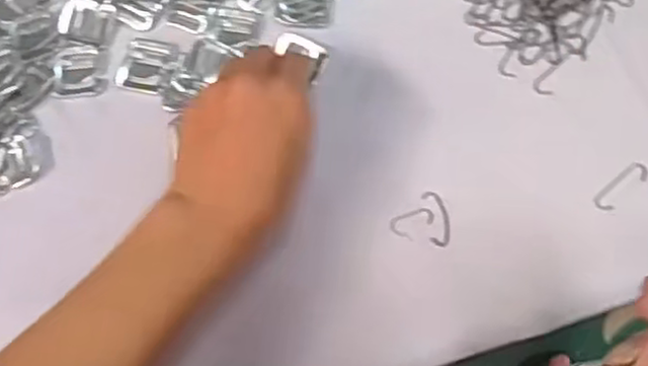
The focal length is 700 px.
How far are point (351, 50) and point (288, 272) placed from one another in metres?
0.148

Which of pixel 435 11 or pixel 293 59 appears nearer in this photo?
pixel 293 59

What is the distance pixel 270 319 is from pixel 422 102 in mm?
162

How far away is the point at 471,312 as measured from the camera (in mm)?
399

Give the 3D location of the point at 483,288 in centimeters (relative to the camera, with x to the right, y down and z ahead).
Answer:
(9.2, 6.0, 40.3)

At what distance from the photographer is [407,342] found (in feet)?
1.304

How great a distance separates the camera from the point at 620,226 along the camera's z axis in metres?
0.413

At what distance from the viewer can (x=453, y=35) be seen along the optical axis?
0.455m

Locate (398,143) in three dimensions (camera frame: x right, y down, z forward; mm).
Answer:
(46, -24, 431)

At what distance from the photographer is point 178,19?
457 mm

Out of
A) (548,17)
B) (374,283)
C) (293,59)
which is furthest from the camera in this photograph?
(548,17)

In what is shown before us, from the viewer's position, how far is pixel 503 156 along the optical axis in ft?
1.408

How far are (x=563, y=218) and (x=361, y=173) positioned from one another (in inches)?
4.82

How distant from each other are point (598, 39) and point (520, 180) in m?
0.114

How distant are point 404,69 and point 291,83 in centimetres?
11.8

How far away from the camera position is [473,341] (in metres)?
0.396

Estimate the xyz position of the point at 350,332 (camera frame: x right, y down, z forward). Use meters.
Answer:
(0.015, 0.084, 0.399)

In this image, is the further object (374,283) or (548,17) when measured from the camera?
(548,17)

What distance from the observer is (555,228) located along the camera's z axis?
0.413 meters

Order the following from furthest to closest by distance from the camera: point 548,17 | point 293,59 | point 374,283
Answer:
point 548,17 → point 374,283 → point 293,59

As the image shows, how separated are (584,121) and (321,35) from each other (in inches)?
6.87

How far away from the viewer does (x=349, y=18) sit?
457 mm

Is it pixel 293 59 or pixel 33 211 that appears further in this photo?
pixel 33 211
